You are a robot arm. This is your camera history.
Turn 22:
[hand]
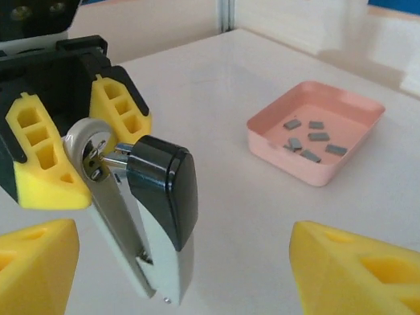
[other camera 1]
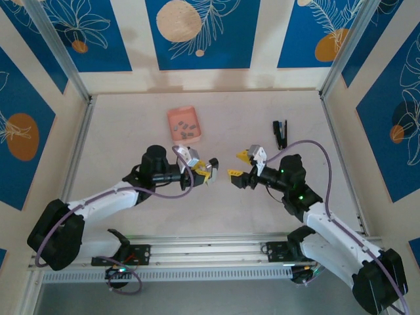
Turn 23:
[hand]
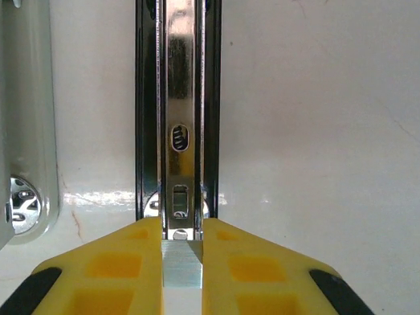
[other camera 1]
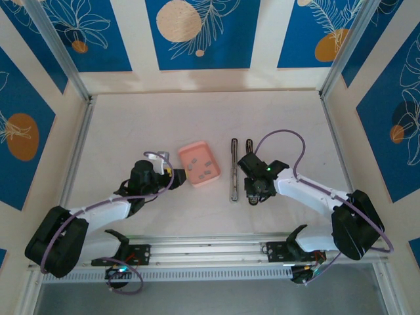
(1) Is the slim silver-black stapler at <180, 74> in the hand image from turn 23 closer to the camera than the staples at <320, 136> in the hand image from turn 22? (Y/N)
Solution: Y
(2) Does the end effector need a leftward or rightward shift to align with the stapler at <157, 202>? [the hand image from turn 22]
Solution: left
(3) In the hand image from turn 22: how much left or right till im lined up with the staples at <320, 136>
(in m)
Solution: right: 0.20 m
